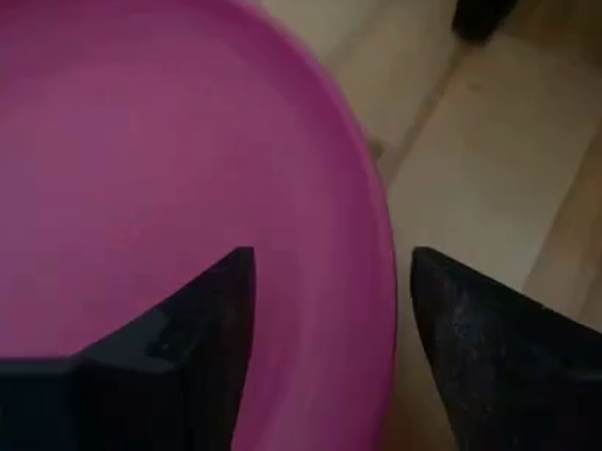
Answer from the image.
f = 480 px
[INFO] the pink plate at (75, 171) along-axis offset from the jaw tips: 40 millimeters.
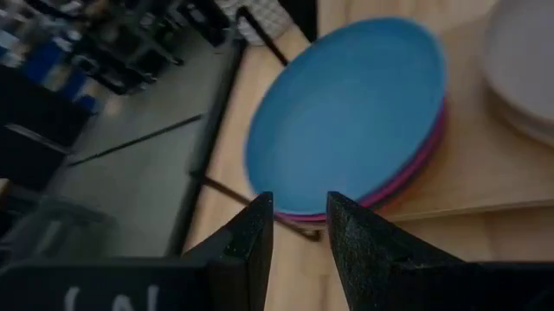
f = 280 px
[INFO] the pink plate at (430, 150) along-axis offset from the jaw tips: 102 millimeters.
